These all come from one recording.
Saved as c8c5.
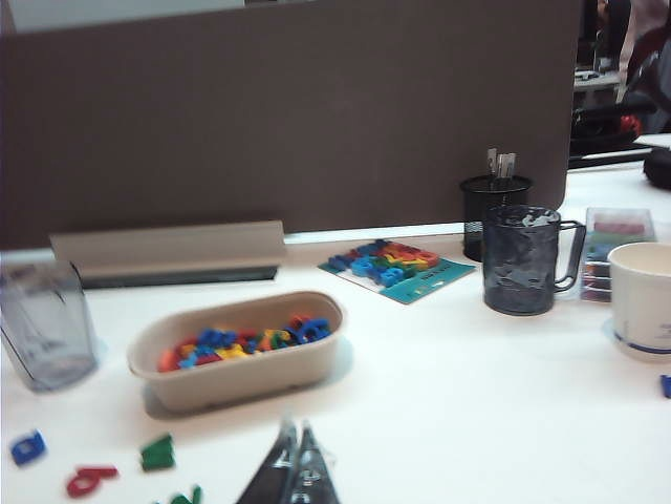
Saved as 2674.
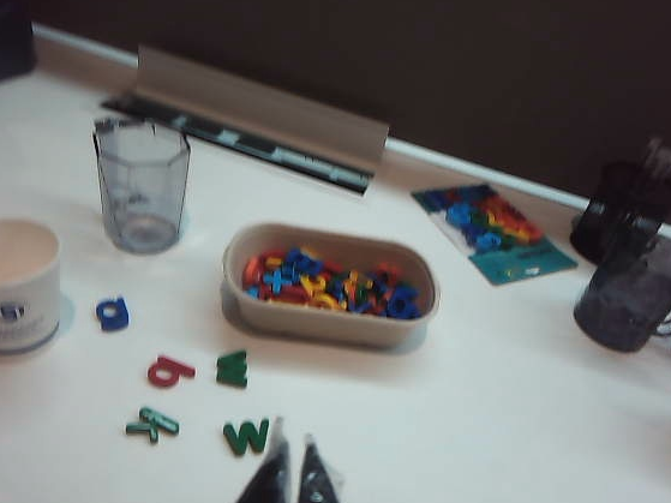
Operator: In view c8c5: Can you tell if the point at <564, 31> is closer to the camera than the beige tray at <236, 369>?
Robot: No.
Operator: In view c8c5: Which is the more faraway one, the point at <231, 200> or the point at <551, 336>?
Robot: The point at <231, 200>.
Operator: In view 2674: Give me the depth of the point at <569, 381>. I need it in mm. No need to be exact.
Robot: 495 millimeters.
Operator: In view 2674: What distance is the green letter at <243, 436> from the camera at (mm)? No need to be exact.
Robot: 392 millimeters.
